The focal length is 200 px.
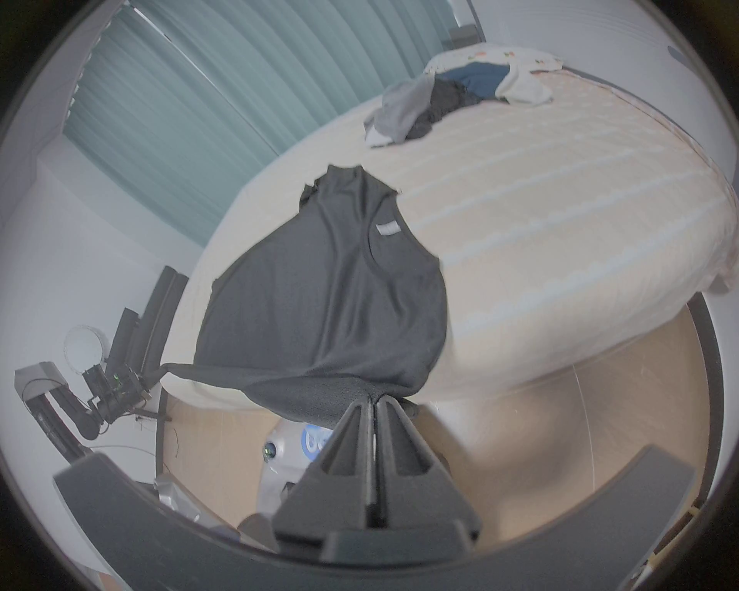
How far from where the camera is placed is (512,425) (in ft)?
1.27

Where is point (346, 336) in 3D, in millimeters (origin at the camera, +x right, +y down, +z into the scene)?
(-26, 46, 226)

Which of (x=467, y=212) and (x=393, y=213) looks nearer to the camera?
(x=467, y=212)

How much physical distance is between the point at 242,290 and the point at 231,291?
0.215ft

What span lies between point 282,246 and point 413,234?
292mm

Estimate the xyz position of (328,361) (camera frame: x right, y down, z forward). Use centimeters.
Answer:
(-4.5, 7.3, 21.3)

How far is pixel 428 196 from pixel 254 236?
50.7 cm

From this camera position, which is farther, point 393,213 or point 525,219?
point 393,213

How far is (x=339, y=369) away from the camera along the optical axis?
0.20m

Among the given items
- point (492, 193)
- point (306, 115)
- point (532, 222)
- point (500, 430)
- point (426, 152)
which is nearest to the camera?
point (532, 222)

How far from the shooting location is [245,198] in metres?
0.96

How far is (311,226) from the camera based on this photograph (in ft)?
1.25

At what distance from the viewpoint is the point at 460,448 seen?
0.42 meters

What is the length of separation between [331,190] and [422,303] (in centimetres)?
34.5

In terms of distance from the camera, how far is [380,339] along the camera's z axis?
199mm

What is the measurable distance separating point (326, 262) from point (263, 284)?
166 millimetres

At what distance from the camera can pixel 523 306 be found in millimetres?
159

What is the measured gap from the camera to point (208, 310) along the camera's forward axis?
18.98 inches

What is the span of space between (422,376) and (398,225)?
0.20 m

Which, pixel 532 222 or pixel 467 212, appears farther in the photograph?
pixel 467 212

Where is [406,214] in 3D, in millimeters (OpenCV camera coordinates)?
(55, -119, 280)

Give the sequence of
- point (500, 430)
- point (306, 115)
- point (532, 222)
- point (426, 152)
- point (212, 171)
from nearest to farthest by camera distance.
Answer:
point (532, 222) < point (426, 152) < point (500, 430) < point (306, 115) < point (212, 171)

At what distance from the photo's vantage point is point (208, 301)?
52.5 cm
